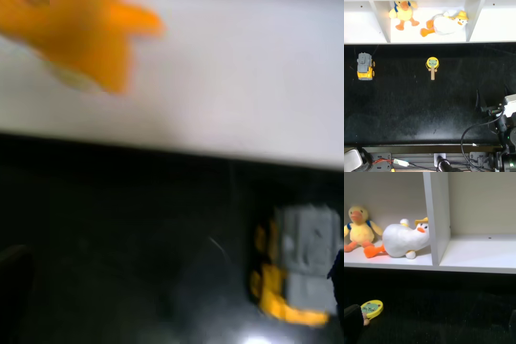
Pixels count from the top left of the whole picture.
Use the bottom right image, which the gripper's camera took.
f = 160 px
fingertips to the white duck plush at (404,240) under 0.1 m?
Nope.
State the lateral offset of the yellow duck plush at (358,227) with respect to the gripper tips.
Left 0.225 m.
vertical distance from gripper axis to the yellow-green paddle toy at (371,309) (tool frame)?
Down 0.175 m.
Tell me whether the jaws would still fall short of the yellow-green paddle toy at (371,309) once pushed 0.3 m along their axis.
Nope.
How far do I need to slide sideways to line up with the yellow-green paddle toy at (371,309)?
Left 0.144 m.
